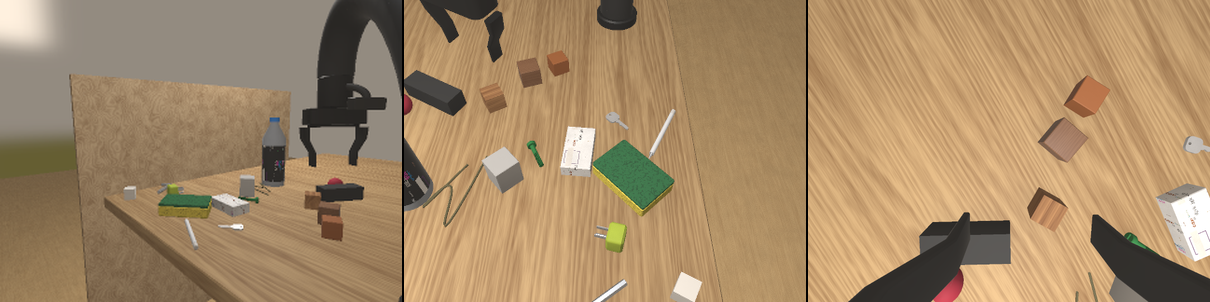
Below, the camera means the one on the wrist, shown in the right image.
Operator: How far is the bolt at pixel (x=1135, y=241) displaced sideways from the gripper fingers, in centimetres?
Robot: From here, 14.8 centimetres right.
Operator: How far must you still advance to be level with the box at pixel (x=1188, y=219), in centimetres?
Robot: 7.7 centimetres forward.
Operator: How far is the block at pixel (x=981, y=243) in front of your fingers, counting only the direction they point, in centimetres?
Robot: 6.3 centimetres.
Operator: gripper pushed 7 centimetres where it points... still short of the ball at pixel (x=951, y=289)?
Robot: nope
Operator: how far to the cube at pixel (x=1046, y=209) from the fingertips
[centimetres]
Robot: 7.5 centimetres from the fingertips.
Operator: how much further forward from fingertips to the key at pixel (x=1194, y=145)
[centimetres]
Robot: Roughly 10.2 centimetres.
